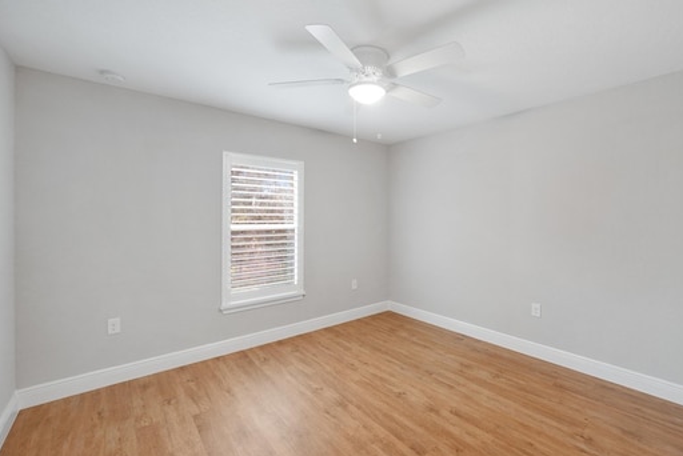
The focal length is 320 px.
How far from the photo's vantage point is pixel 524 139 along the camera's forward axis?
3.11 meters

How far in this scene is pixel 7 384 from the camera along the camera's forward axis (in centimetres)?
240

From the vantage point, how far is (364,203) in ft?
14.9

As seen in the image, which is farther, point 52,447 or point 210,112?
point 210,112

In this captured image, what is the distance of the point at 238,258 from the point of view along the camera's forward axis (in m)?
3.54

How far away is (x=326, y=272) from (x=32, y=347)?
262 centimetres

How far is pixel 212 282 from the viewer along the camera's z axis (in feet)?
11.1

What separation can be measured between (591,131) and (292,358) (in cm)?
349

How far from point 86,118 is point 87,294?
1.41 m

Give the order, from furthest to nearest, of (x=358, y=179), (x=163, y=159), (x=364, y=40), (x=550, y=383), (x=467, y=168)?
(x=358, y=179) > (x=467, y=168) > (x=163, y=159) > (x=550, y=383) > (x=364, y=40)

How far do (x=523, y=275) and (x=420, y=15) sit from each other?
2.66 m

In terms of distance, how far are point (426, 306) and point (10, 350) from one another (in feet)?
12.7

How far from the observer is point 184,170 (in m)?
3.19

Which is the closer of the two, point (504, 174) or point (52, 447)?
point (52, 447)

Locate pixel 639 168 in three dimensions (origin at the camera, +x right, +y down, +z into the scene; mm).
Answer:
(2404, -478, 2357)

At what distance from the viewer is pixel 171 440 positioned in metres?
2.16

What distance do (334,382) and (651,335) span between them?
8.45ft

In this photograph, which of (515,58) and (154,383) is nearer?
(515,58)

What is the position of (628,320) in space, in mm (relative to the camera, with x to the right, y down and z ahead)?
(2376, 763, 2452)

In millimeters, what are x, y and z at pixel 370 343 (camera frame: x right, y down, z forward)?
(345, 1277, 3595)

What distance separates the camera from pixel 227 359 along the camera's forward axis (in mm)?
3316

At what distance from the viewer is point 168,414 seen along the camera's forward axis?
245 centimetres

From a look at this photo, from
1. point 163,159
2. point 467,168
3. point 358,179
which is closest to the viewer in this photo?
point 163,159
